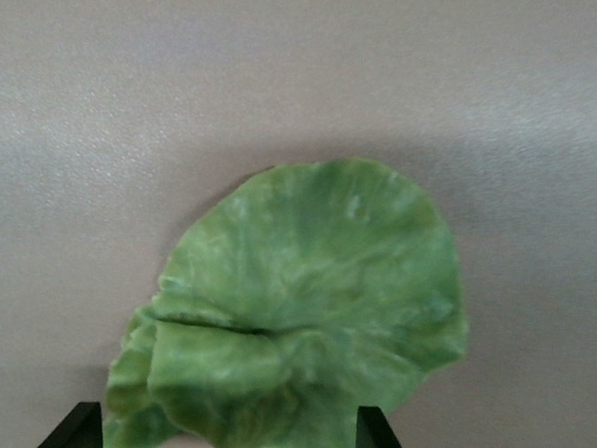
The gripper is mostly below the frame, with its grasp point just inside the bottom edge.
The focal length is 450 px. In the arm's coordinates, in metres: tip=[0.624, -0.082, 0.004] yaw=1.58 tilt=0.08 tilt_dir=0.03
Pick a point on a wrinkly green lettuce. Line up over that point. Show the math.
Wrinkly green lettuce: pixel (307, 305)
Going straight down, the gripper lands at: (229, 429)
Error right in the image ≈ 0.028 m
Error up in the image ≈ 0.046 m
Image right, in the arm's axes = (cos(yaw), sin(yaw)) = (cos(1.58), sin(1.58)) = (-0.009, 1.000)
Image up, in the arm's axes = (-sin(yaw), cos(yaw)) = (-1.000, -0.009)
Move = error right · image right + error up · image up = 0.028 · (-0.009, 1.000) + 0.046 · (-1.000, -0.009) = (-0.046, 0.028) m
Target = tip + move = (0.624, -0.082) + (-0.046, 0.028) = (0.578, -0.054) m
Distance to move = √((-0.046)² + 0.028²) = 0.054 m
Lined up to begin with (within 0.02 m)? 0.054 ≥ 0.02, so no
